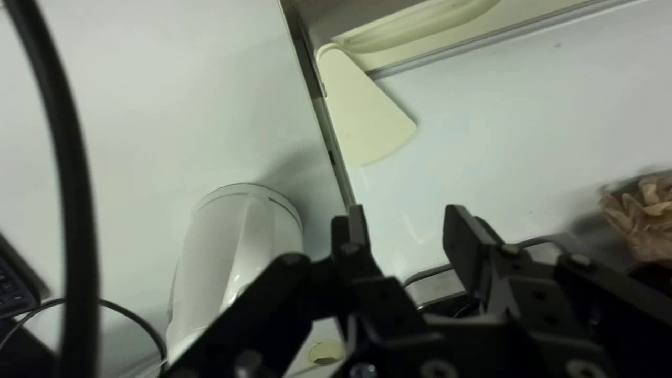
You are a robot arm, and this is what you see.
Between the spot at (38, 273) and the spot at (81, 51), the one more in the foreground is the spot at (81, 51).
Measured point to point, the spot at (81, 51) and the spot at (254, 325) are 46.0 cm apart.
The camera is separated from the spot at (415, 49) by 33.7 cm.
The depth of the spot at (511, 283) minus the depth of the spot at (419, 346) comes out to 2.6 cm.
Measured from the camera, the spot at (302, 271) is 11.5 cm away.
